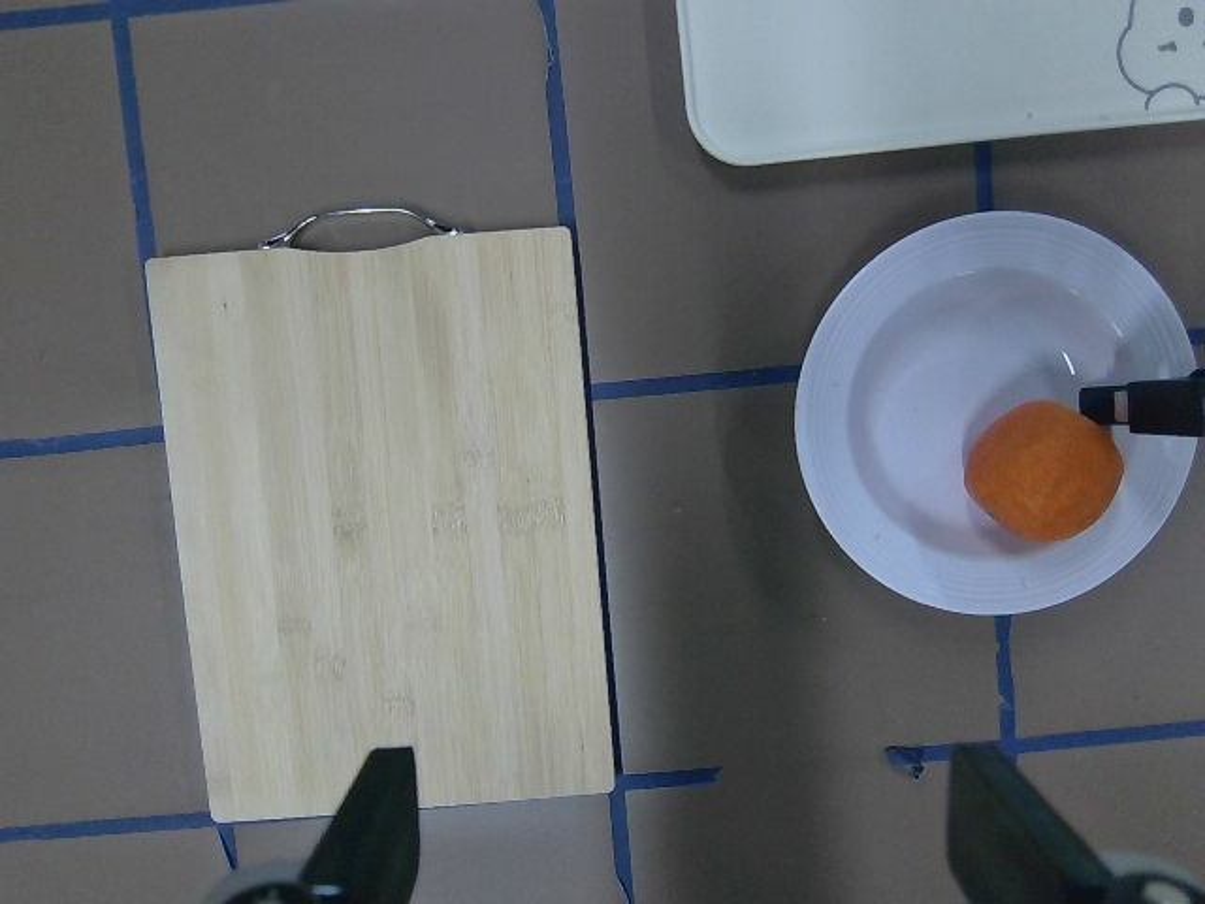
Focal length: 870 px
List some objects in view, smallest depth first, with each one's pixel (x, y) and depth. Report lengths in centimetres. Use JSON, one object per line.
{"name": "orange fruit", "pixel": [1045, 471], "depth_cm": 45.7}
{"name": "white plastic tray", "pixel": [767, 81], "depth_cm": 49.3}
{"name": "white plate", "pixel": [961, 322], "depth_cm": 49.7}
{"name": "wooden cutting board", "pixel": [381, 477], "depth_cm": 50.5}

